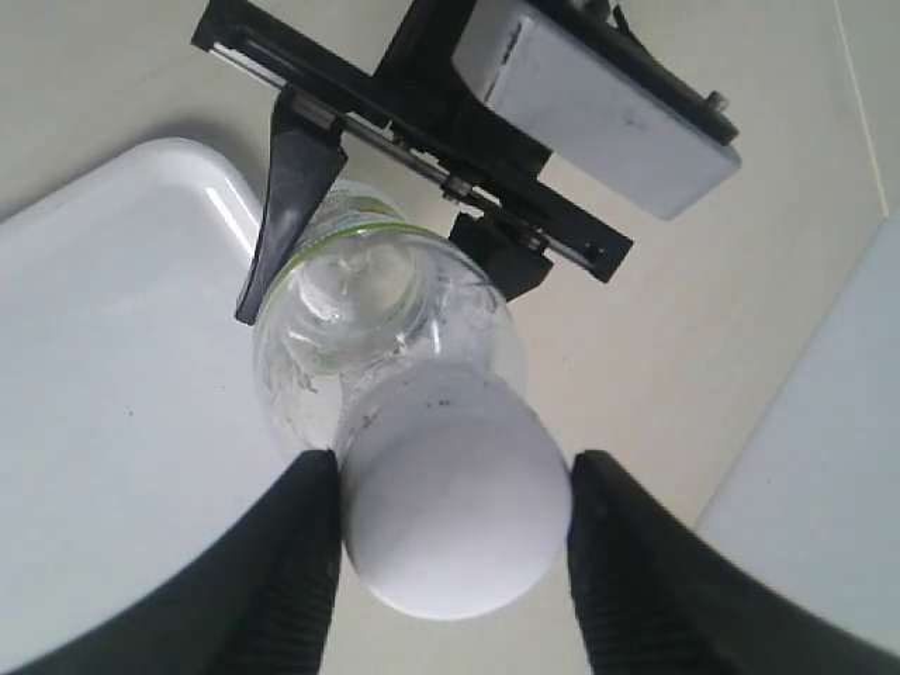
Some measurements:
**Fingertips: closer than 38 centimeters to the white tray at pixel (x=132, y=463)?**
yep

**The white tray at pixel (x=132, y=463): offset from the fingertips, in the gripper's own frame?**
left: 13.5 centimeters, down: 9.2 centimeters and forward: 15.9 centimeters

